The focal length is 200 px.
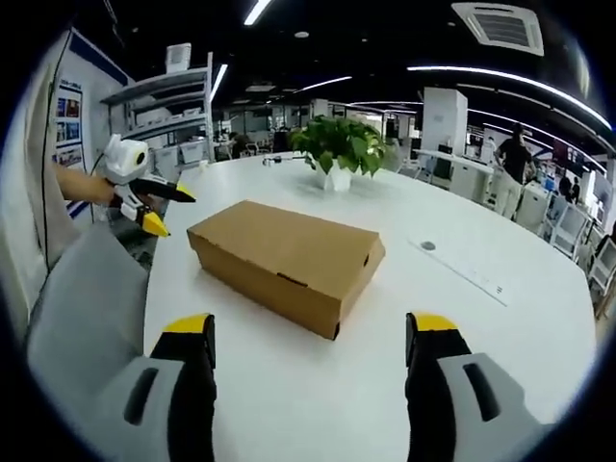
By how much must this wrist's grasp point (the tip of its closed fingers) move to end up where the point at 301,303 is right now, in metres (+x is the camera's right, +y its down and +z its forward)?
(-0.020, 0.034, 0.098)

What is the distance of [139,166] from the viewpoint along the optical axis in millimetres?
249

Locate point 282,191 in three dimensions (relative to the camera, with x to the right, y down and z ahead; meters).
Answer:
(-0.103, -0.141, 0.775)

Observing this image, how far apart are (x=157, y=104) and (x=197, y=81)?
1382 millimetres

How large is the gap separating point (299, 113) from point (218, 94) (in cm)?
284.6

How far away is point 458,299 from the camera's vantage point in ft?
0.89

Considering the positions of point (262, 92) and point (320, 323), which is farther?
point (262, 92)

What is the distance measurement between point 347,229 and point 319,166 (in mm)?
497

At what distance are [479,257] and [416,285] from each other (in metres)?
0.24

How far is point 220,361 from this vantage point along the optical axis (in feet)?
0.66

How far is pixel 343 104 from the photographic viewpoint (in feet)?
18.65

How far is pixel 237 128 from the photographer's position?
5.83m

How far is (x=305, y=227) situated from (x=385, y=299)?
0.573ft

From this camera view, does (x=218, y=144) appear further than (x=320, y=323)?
Yes

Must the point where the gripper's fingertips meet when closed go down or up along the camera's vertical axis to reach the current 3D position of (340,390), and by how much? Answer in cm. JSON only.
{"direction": "down", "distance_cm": 12.9}

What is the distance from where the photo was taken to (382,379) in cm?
17.8

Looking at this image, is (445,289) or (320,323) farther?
(445,289)

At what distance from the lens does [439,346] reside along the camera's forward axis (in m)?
0.07

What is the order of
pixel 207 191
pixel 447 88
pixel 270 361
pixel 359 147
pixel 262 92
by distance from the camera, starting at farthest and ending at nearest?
1. pixel 262 92
2. pixel 447 88
3. pixel 207 191
4. pixel 359 147
5. pixel 270 361

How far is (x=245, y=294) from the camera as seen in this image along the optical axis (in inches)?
11.81

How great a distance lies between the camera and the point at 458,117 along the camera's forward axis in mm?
3538

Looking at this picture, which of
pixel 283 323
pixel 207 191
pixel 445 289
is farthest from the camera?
pixel 207 191

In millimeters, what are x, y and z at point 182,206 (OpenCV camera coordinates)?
(-493, -82, 679)

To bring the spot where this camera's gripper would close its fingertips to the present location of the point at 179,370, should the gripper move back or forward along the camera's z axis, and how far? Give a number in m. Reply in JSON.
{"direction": "back", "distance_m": 0.076}

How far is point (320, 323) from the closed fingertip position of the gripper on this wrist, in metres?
0.12

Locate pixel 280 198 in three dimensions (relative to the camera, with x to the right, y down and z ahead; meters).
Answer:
(-0.099, -0.100, 0.700)

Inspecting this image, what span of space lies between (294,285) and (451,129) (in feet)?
18.46
